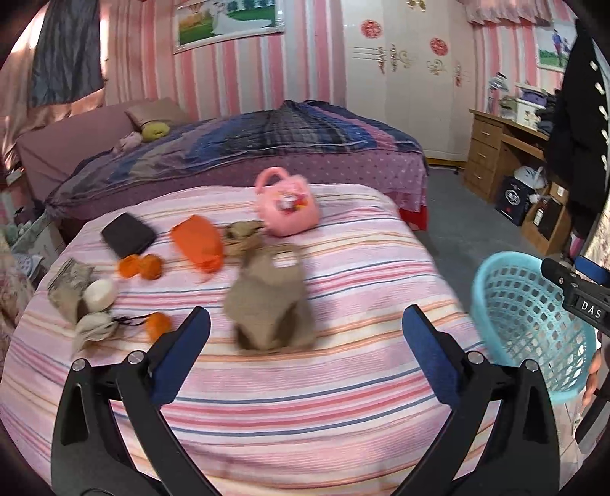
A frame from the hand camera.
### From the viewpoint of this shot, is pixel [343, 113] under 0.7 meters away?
no

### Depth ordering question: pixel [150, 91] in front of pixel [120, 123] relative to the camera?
no

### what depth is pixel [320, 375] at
0.17 meters

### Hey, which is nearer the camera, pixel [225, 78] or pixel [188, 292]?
pixel [188, 292]

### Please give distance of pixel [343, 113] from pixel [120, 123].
2.11 meters

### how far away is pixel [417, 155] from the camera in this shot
0.83 meters

